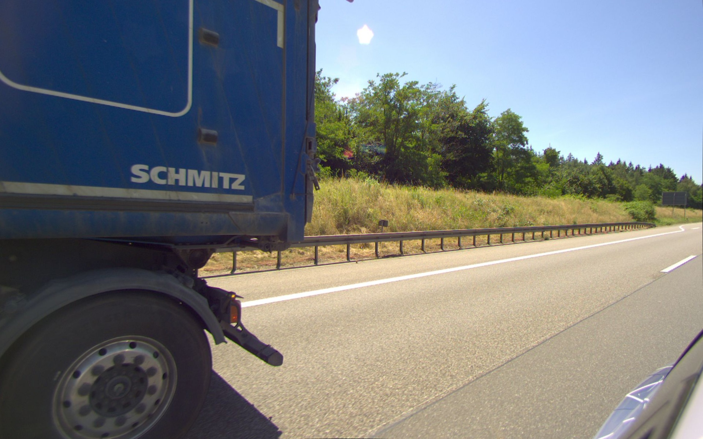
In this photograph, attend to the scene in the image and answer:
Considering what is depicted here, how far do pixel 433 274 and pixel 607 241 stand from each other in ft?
51.0

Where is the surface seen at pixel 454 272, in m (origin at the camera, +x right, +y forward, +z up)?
(2.75, 9.24, -1.41)

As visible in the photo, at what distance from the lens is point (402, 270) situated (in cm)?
958

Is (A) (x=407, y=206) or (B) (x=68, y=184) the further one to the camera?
(A) (x=407, y=206)

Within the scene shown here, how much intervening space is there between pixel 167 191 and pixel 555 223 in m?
31.0

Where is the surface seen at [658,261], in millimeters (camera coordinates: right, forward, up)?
(9562, 11150, -1368)

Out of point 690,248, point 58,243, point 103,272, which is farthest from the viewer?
point 690,248

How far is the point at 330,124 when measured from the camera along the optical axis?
2874 mm

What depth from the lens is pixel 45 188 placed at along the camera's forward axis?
1727 mm

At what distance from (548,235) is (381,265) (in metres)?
16.9

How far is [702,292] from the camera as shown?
681cm

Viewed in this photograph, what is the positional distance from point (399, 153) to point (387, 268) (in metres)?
24.9

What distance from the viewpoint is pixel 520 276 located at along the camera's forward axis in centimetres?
872

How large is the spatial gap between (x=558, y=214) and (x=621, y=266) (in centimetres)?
2412

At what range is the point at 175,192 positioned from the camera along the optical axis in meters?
2.06

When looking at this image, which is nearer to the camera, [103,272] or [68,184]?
[68,184]

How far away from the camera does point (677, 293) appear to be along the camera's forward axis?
6.68 metres

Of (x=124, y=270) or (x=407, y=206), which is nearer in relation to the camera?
(x=124, y=270)

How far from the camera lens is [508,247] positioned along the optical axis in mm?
16511

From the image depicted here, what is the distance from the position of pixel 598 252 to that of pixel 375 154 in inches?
922

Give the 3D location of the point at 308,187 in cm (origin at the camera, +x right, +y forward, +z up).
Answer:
(-167, 1588, 116)

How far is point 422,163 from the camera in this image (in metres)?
30.2

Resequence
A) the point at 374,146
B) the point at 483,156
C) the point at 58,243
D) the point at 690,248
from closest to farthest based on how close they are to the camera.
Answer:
the point at 58,243, the point at 690,248, the point at 374,146, the point at 483,156
